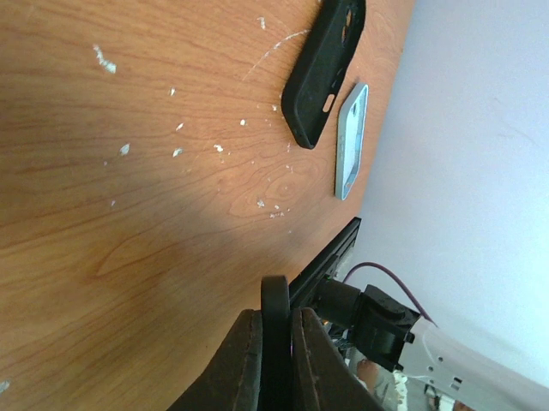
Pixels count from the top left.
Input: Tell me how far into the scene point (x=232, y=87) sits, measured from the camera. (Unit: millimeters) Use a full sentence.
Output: Point (x=232, y=87) sits 179 mm from the camera.
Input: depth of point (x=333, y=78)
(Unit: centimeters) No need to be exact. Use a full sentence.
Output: Seen from the camera, point (x=333, y=78) lies at a depth of 31 cm.
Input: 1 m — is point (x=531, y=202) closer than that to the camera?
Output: Yes.
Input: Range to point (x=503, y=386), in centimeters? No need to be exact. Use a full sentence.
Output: The estimated depth of point (x=503, y=386) from the camera is 37 cm.
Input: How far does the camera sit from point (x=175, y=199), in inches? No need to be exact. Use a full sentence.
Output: Point (x=175, y=199) is at a depth of 6 in.
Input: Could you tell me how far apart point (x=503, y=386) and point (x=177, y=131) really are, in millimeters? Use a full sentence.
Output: distance from point (x=503, y=386) to point (x=177, y=131) is roughly 436 mm
